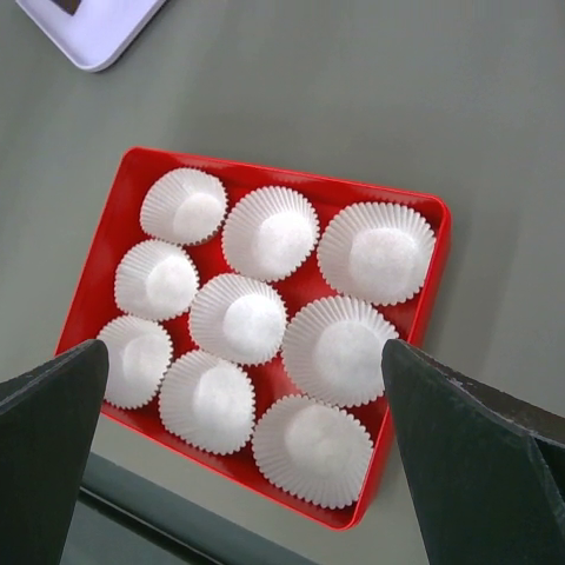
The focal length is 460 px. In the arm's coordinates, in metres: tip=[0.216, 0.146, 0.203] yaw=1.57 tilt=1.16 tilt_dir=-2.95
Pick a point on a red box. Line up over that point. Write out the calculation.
Red box: at (92, 311)
Going straight down, the gripper lands at: (350, 378)
Error right in the picture ≈ -0.201 m
Error up in the picture ≈ 0.055 m
Picture right, in the arm's axes = (cos(yaw), sin(yaw)) = (cos(1.57), sin(1.57)) = (0.001, 1.000)
Picture up, in the arm's axes = (-sin(yaw), cos(yaw)) = (-1.000, 0.001)
Move = error right × picture right + error up × picture up = -0.201 × (0.001, 1.000) + 0.055 × (-1.000, 0.001) = (-0.055, -0.201) m
Target = tip + move = (0.216, 0.146) + (-0.055, -0.201) = (0.161, -0.055) m
Distance to move = √((-0.055)² + (-0.201)²) = 0.208 m
Lined up before the move (within 0.02 m)? 0.208 ≥ 0.02, so no
